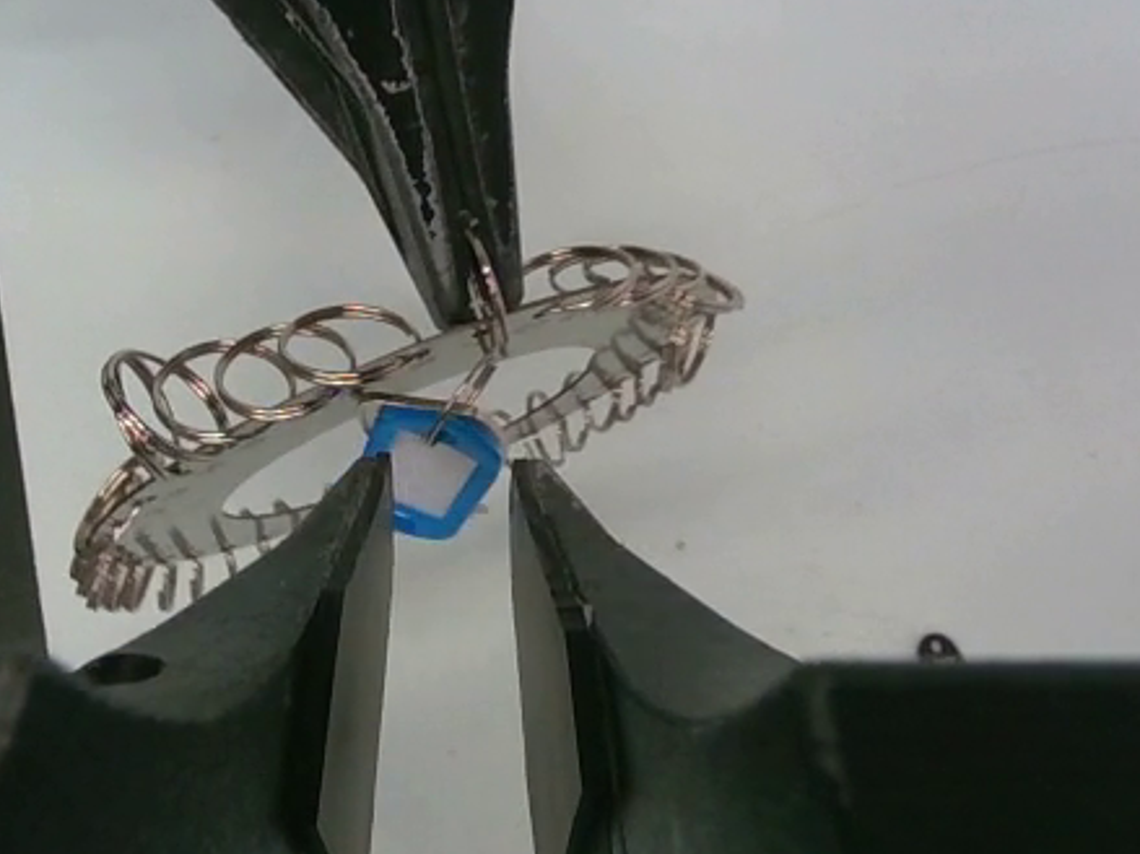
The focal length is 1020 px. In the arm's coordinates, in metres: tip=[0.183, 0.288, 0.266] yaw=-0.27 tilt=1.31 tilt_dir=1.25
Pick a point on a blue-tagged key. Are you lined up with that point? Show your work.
Blue-tagged key: at (442, 455)
Spot straight below the gripper: (424, 523)
Error right in the picture ~ 0.002 m
Error up in the picture ~ 0.009 m
Picture right, in the arm's axes = (cos(yaw), sin(yaw)) = (cos(-0.27), sin(-0.27)) = (0.964, -0.267)
Picture up, in the arm's axes = (-sin(yaw), cos(yaw)) = (0.267, 0.964)
Move = error right * picture right + error up * picture up = 0.002 * (0.964, -0.267) + 0.009 * (0.267, 0.964) = (0.004, 0.008) m
Goal = tip + move = (0.183, 0.288) + (0.004, 0.008) = (0.187, 0.296) m
Length of the move = sqrt(0.004**2 + 0.008**2) = 0.009 m
Lined up (within 0.02 m)? 0.009 < 0.02, so yes
